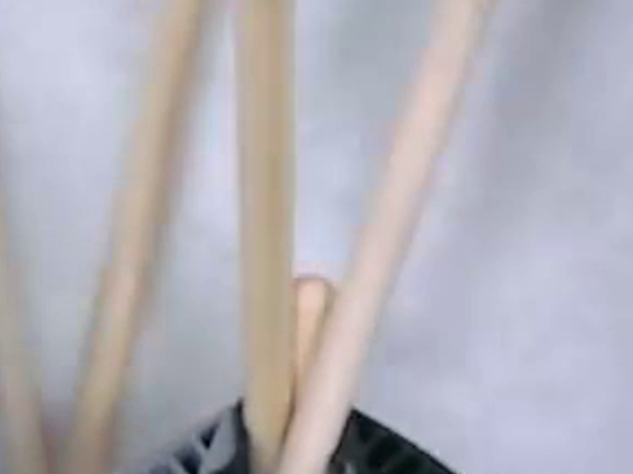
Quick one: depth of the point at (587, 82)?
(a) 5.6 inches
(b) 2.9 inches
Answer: (a) 5.6 inches
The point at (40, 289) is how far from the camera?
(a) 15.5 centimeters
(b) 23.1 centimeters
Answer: (a) 15.5 centimeters
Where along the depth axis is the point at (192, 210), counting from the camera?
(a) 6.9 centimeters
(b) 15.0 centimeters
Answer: (b) 15.0 centimeters
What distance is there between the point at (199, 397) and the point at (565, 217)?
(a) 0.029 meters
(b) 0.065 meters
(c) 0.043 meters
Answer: (b) 0.065 meters
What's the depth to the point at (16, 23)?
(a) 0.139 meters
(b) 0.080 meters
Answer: (a) 0.139 meters
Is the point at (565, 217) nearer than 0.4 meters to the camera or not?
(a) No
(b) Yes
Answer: (b) Yes
